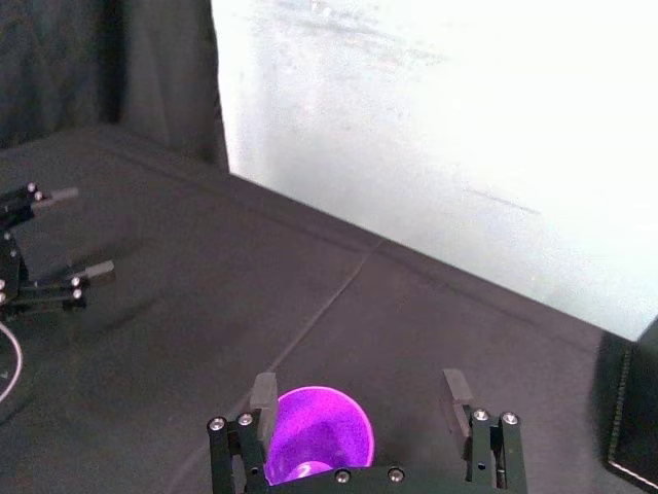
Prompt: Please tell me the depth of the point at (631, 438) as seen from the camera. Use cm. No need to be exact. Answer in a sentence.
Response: The z-distance from the camera to the point at (631, 438) is 28 centimetres.

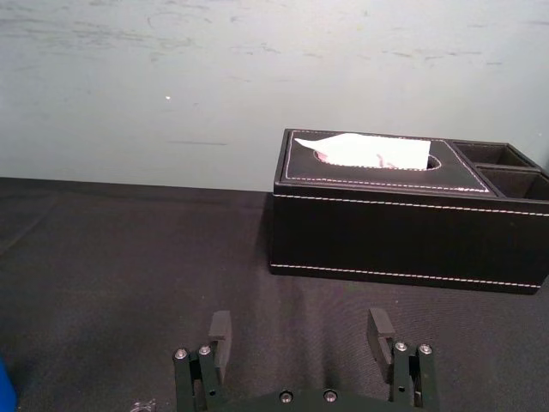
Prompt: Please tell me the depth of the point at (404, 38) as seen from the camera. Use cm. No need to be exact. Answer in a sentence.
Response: The z-distance from the camera to the point at (404, 38) is 55 centimetres.

